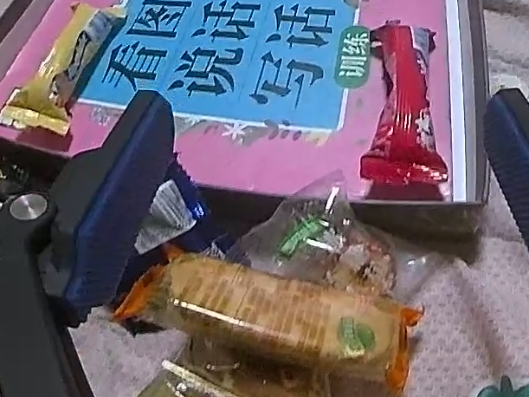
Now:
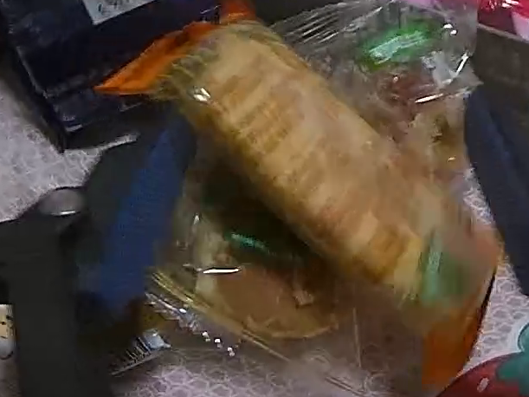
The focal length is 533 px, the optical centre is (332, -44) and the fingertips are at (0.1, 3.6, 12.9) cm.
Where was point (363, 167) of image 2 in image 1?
[280, 302]
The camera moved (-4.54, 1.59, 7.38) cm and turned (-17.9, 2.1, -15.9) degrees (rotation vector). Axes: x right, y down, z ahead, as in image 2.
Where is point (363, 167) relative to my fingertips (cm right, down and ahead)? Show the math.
Same point in image 1: (280, 302)
Lens distortion: too large to triangulate
Depth ≈ 9.7 cm
Right of the camera ≈ 0.6 cm
Down from the camera ≈ 4.1 cm
Offset = (right, down, depth) − fingertips = (0.6, 4.1, 9.7) − (0.1, 3.6, 12.9) = (0.5, 0.5, -3.2) cm
Between the fingers? maybe
